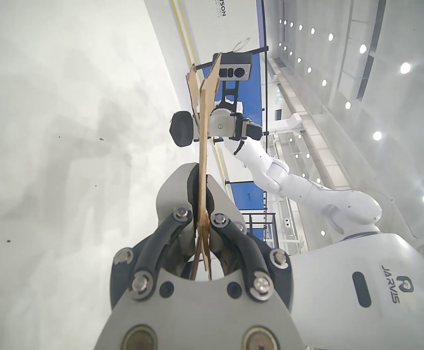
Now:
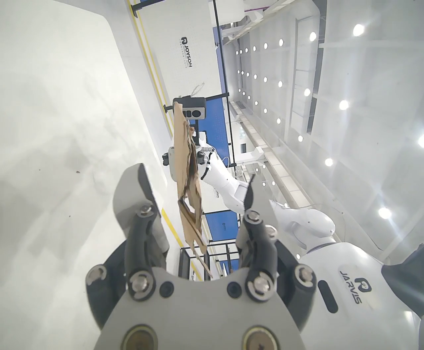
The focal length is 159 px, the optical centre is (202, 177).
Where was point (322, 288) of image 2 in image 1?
[357, 280]
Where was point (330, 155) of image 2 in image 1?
[381, 128]
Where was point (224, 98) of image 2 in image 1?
[261, 53]
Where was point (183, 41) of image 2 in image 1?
out of view
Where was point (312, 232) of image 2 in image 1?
[354, 219]
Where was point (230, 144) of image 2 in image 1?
[264, 110]
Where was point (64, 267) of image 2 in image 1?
[96, 240]
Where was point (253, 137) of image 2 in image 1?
[292, 101]
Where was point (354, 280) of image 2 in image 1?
[396, 278]
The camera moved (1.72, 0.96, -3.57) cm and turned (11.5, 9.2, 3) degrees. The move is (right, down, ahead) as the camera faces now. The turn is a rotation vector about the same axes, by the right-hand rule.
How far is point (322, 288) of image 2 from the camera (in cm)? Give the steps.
Same point in image 1: (357, 280)
Lens distortion: too large to triangulate
Depth by eye ~ 35.2 cm
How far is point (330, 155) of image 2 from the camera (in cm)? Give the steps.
Same point in image 1: (381, 128)
Lens distortion: too large to triangulate
Depth by eye ~ 433.0 cm
